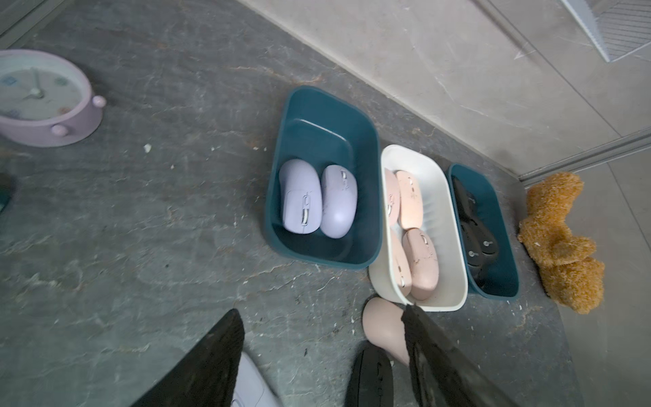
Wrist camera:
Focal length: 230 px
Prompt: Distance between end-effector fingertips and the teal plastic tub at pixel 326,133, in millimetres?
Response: About 355 mm.

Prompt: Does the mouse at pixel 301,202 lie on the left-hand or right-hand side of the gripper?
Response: Left.

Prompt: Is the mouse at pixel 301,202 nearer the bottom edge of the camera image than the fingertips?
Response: No.

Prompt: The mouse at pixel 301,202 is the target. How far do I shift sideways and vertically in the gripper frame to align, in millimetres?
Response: Left by 31 mm, down by 61 mm.

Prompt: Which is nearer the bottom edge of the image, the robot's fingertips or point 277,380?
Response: Point 277,380.

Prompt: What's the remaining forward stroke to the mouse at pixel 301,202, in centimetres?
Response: About 21.0 cm.

